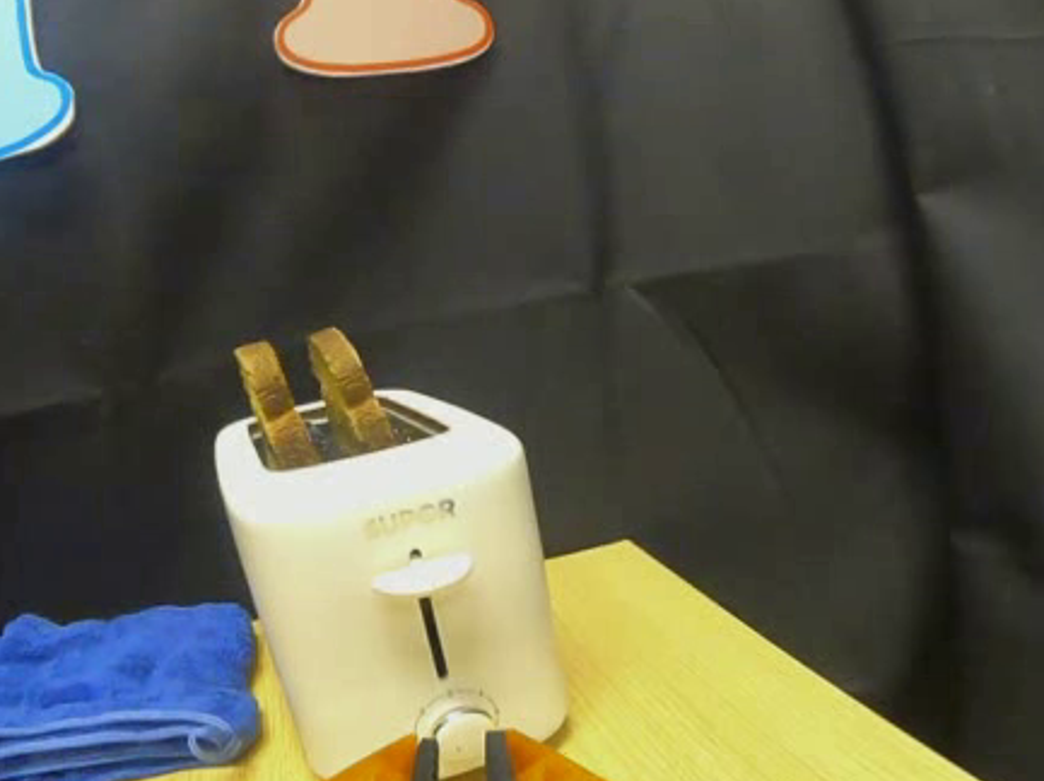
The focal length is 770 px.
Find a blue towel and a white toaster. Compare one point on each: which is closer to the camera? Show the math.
Blue towel: pixel (47, 709), depth ≈ 35.2 cm
White toaster: pixel (389, 548), depth ≈ 28.4 cm
Depths: 28.4 < 35.2
Closer to the camera: white toaster
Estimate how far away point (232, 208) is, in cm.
48.1
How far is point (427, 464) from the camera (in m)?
0.297
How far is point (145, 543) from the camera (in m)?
0.496
